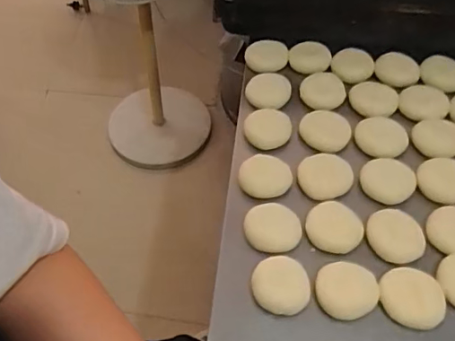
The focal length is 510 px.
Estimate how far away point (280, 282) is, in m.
0.57
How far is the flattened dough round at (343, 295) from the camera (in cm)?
56.9
